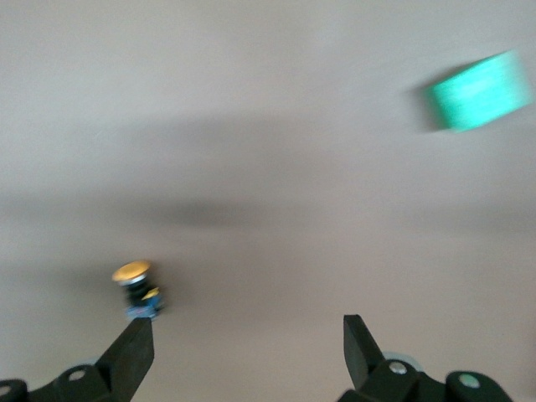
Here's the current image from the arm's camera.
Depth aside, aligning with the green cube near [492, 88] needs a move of 8 in right and 6 in up.
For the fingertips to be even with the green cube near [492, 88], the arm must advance 5 in.
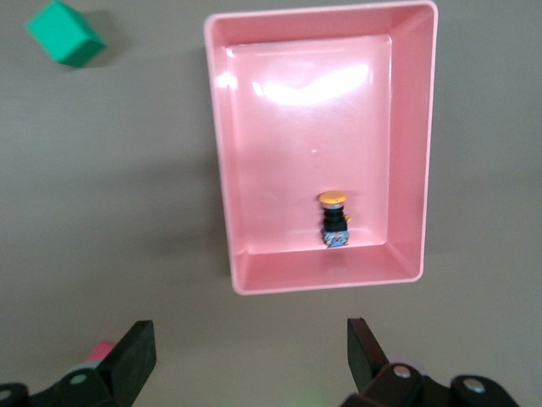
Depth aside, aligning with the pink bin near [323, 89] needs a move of 3 in right and 7 in up.
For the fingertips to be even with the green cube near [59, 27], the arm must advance 10 in.
